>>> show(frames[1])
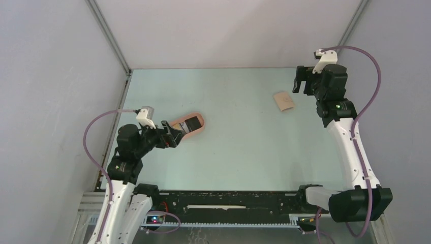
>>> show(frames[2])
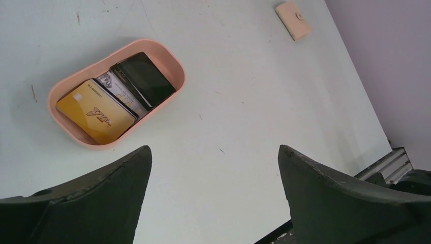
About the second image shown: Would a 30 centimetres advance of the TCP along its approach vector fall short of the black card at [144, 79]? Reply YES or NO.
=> NO.
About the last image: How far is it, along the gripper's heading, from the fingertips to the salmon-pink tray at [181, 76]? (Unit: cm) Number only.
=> 20.8
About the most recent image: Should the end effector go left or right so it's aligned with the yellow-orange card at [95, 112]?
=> left
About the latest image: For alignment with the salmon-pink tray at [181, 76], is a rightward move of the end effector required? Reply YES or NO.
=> NO.
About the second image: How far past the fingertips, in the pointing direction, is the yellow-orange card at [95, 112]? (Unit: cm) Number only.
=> 12.1
